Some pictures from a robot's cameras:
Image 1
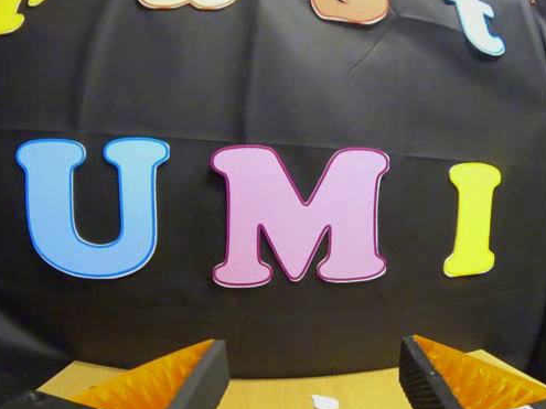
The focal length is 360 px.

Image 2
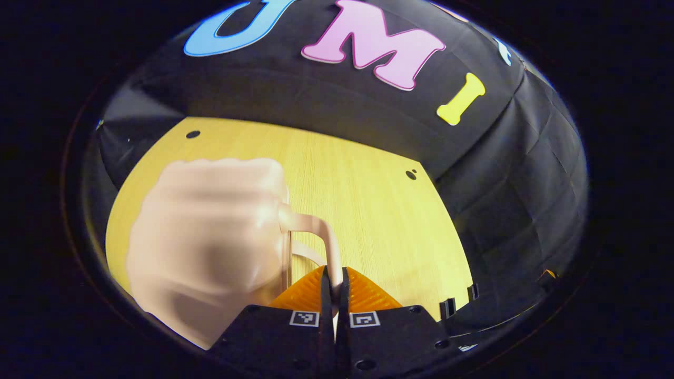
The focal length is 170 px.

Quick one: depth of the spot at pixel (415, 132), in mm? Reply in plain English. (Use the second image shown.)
595 millimeters or so.
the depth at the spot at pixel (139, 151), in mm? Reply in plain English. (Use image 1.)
Approximately 658 millimeters.
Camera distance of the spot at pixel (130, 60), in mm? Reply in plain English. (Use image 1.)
Approximately 656 millimeters.
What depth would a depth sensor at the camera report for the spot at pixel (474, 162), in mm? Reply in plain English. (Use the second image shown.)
Looks like 702 millimeters.
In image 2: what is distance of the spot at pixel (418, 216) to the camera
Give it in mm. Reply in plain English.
Close to 530 millimeters.
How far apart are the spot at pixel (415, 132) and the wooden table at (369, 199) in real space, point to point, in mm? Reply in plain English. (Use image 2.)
378 millimeters or so.
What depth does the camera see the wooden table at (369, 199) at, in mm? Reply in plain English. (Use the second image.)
Close to 498 millimeters.
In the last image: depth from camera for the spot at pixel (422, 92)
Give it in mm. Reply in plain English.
Roughly 419 millimeters from the viewpoint.
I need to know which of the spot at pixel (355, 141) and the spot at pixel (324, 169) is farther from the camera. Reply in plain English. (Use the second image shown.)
The spot at pixel (355, 141).
